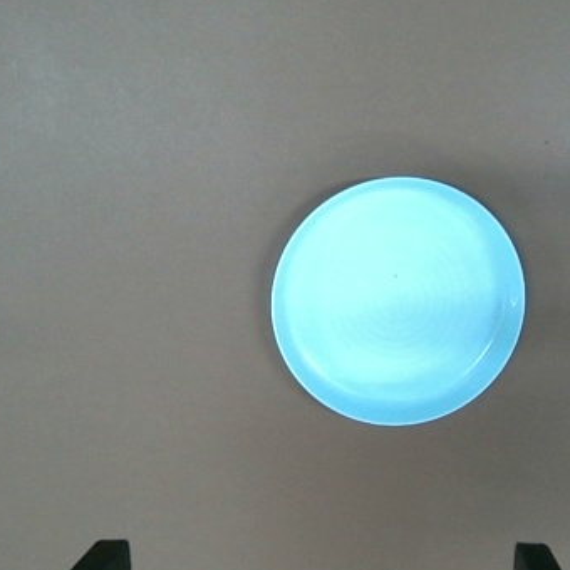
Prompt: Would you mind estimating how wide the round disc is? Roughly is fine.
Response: Approximately 19 centimetres.

